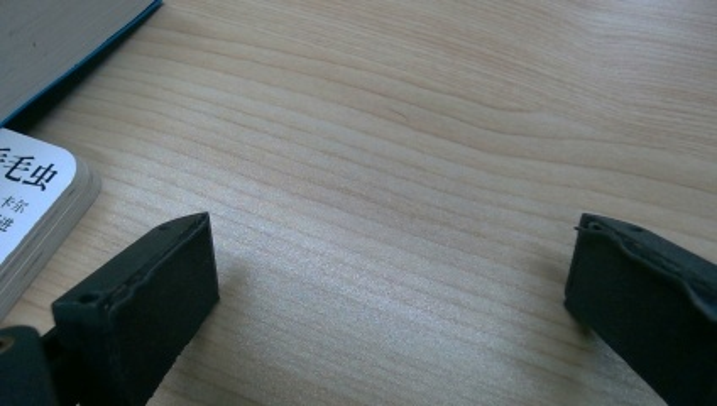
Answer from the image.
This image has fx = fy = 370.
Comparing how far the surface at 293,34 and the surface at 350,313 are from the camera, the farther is the surface at 293,34.
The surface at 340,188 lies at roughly 11cm from the camera.
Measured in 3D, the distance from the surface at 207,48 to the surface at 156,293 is 11cm.
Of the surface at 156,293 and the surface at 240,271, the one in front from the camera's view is the surface at 156,293.
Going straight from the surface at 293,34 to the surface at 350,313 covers 11cm.
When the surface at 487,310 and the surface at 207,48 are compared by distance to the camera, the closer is the surface at 487,310.
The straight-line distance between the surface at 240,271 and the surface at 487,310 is 7cm.
